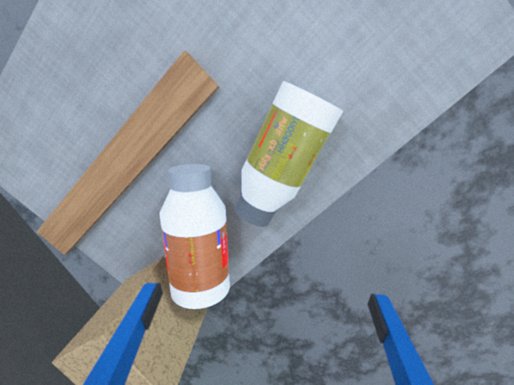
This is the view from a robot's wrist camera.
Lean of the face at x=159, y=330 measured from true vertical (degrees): 0 deg
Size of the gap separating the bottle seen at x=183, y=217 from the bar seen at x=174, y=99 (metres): 0.021 m
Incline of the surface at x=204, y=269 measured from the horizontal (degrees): 30 deg
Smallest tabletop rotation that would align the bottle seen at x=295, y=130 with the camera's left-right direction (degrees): 65 deg
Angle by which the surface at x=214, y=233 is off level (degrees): 55 deg
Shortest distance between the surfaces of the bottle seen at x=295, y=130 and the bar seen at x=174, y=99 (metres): 0.043 m
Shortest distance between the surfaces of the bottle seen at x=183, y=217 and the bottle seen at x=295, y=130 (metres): 0.008 m
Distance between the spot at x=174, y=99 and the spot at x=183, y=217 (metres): 0.087 m
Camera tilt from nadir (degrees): 20 deg
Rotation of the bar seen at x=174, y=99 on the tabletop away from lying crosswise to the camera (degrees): 44 deg
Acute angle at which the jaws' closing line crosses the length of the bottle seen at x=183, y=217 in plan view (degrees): 88 deg
